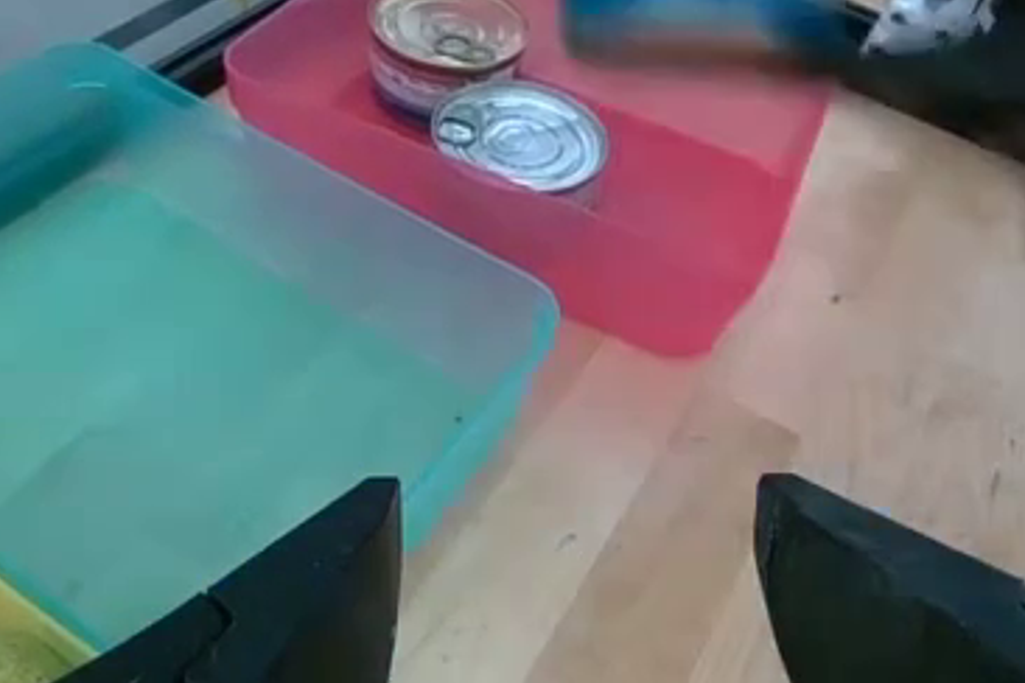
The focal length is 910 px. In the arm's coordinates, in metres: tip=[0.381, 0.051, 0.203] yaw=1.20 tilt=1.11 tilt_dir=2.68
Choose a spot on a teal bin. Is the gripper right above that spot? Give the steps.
Teal bin: pixel (124, 340)
Going straight down, the gripper lands: below the picture
Offset right in the picture ≈ -0.129 m
Offset up in the picture ≈ 0.194 m
Picture right, in the arm's axes = (cos(yaw), sin(yaw)) = (cos(1.20), sin(1.20)) = (0.362, 0.932)
Picture up, in the arm's axes = (-sin(yaw), cos(yaw)) = (-0.932, 0.362)
Move = offset right × picture right + offset up × picture up = -0.129 × (0.362, 0.932) + 0.194 × (-0.932, 0.362) = (-0.228, -0.050) m
Goal = tip + move = (0.381, 0.051) + (-0.228, -0.050) = (0.153, 0.001) m
Distance to move = √((-0.228)² + (-0.050)²) = 0.233 m
Lined up (within 0.02 m)? 0.233 ≥ 0.02, so no
